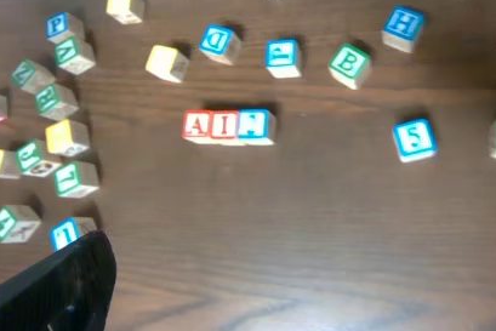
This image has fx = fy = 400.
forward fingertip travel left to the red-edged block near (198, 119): 11.5 inches
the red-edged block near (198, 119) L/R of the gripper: left
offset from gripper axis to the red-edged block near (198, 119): 4.3 inches left, then 4.1 inches down
